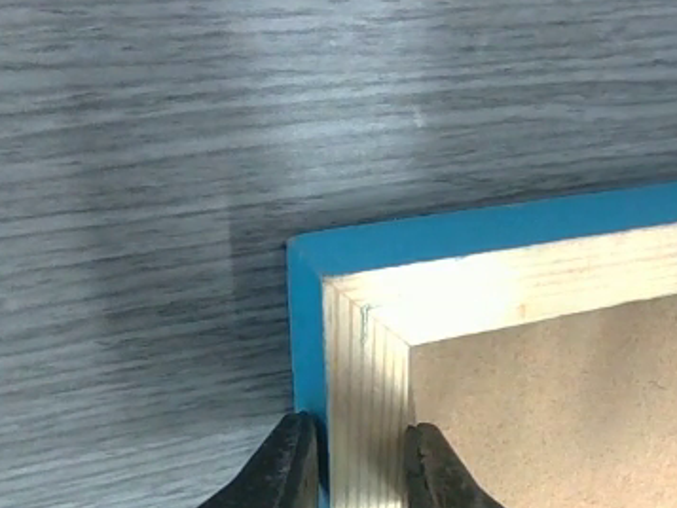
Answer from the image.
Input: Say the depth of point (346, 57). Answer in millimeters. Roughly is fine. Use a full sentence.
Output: Relative to the camera, point (346, 57) sits at a depth of 135 mm.
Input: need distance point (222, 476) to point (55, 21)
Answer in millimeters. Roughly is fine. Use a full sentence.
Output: As the crow flies, point (222, 476) to point (55, 21) is 85 mm.
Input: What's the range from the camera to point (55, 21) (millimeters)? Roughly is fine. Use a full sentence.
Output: Point (55, 21) is at a depth of 120 mm.
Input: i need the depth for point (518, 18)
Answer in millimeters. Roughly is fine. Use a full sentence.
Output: Measured from the camera, point (518, 18) is 143 mm away.
